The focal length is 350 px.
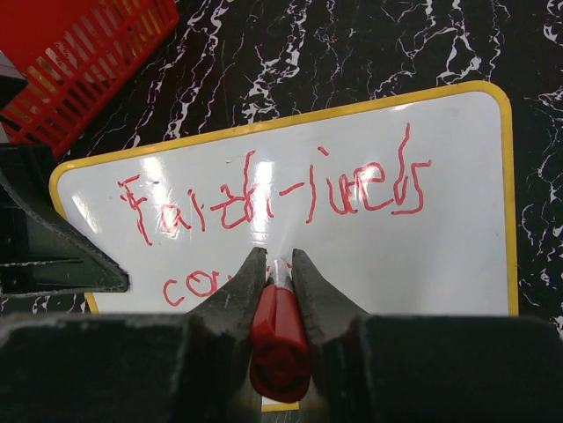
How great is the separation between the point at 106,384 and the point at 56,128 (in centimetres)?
52.3

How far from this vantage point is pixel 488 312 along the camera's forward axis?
0.223 meters

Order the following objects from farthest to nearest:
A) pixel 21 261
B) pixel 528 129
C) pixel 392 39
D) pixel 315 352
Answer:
pixel 392 39 → pixel 528 129 → pixel 21 261 → pixel 315 352

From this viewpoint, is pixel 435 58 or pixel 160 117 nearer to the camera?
pixel 435 58

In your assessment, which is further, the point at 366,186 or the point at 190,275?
the point at 190,275

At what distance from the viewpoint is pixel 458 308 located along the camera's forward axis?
0.225 m

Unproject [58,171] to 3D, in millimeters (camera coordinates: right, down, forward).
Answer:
(-155, -30, 234)

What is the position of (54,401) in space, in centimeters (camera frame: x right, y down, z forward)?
(-2.0, 1.6, 3.0)

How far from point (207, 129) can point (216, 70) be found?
105 mm

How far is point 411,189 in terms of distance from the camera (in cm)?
21.5

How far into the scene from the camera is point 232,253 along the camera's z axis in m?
0.239

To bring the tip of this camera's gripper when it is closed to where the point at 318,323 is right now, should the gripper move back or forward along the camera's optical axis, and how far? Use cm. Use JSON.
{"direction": "back", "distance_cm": 7.6}

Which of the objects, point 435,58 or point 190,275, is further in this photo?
point 435,58

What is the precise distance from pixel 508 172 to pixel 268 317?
19.5 cm

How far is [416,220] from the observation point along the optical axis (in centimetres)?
21.8

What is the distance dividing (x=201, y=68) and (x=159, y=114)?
92 millimetres

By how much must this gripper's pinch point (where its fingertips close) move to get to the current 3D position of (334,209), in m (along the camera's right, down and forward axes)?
(0.034, -0.023, 0.075)

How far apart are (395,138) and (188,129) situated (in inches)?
12.25

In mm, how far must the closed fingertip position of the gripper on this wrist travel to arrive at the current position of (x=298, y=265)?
28

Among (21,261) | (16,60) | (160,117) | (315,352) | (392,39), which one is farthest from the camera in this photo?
(160,117)

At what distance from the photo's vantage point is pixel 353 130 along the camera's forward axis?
0.212m

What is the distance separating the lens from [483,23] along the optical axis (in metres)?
0.416

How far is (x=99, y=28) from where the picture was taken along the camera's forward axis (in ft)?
1.435

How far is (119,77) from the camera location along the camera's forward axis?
1.612 ft

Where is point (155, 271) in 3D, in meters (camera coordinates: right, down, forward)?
(-0.094, 0.041, 0.249)

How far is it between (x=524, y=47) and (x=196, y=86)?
16.00 inches

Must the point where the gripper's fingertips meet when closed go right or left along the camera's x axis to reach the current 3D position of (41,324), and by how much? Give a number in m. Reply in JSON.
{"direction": "left", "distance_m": 0.023}
